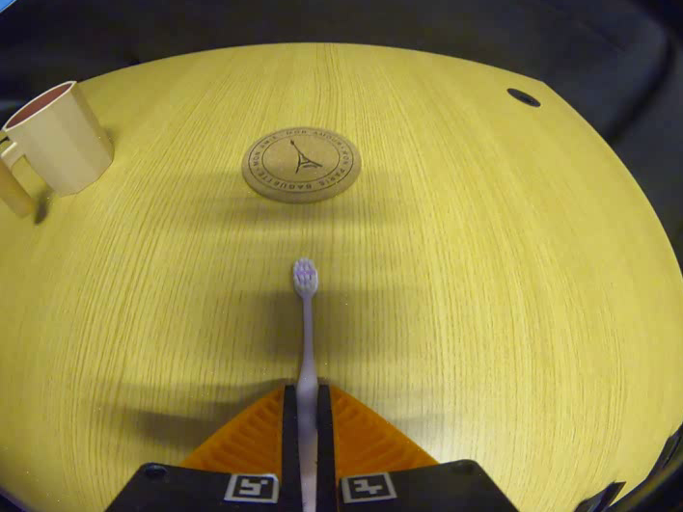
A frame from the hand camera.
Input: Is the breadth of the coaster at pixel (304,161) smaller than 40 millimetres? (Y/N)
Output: N.
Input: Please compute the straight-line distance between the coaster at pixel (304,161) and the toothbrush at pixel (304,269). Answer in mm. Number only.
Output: 105
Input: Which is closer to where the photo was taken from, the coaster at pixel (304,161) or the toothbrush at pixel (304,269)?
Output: toothbrush
